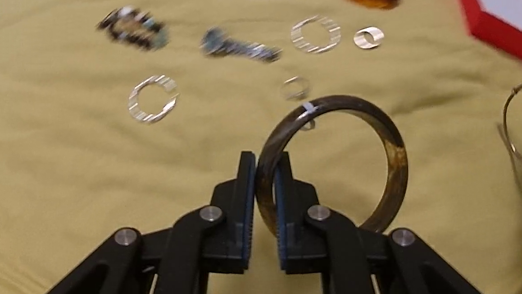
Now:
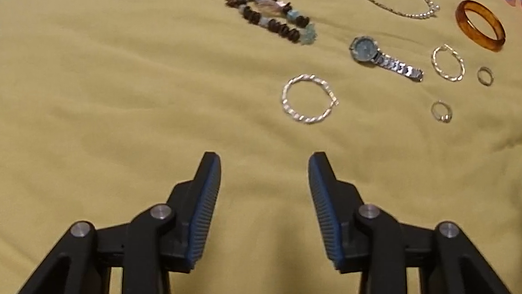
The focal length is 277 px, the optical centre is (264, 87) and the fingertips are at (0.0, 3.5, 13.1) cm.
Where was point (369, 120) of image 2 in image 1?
[208, 110]
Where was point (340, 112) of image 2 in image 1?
[180, 108]
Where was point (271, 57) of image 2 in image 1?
[126, 68]
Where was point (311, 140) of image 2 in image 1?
[151, 137]
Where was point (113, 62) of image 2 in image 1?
[21, 95]
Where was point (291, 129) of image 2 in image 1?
[136, 129]
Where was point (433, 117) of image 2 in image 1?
[282, 96]
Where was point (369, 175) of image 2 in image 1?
[206, 165]
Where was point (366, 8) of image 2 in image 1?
out of view
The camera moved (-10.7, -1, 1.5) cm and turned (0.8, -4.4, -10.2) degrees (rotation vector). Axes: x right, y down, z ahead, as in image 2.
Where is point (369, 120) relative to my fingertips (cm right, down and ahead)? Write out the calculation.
Match in image 1: (208, 110)
Lens distortion: small
Without the rotation = (208, 110) rotated by (-0.8, 4.4, 10.2) degrees = (226, 105)
Disparity in x = 226 - 369 = -143 px
Pixels from centre = 226 - 264 = -38 px
Depth = (focal length × move right - pixels from centre × move ahead) / disparity = (277 × (-10.7) - (-38) × 1.5) / (-143) = (-2963.9 - (-57)) / (-143) = -2906.9 / (-143) = 20.3 cm
Right of the camera ≈ 8.1 cm
Down from the camera ≈ 2.6 cm
Offset = (right, down, depth) - fingertips = (8.1, 2.6, 20.3) - (0.0, 3.5, 13.1) = (8.1, -0.9, 7.2) cm
Is that point where the fingertips would close? no
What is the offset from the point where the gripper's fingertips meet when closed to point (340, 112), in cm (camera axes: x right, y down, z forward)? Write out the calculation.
Match in image 1: (180, 108)
Lens distortion: small
Without the rotation = (180, 108) rotated by (-0.8, 4.4, 10.2) degrees = (200, 98)
Disparity in x = 200 - 340 = -140 px
Pixels from centre = 200 - 264 = -64 px
Depth = (focal length × move right - pixels from centre × move ahead) / disparity = (277 × (-10.7) - (-64) × 1.5) / (-140) = (-2963.9 - (-96)) / (-140) = -2867.9 / (-140) = 20.5 cm
Right of the camera ≈ 5.7 cm
Down from the camera ≈ 2.0 cm
Offset = (right, down, depth) - fingertips = (5.7, 2.0, 20.5) - (0.0, 3.5, 13.1) = (5.7, -1.5, 7.4) cm
Is that point where the fingertips would close? no
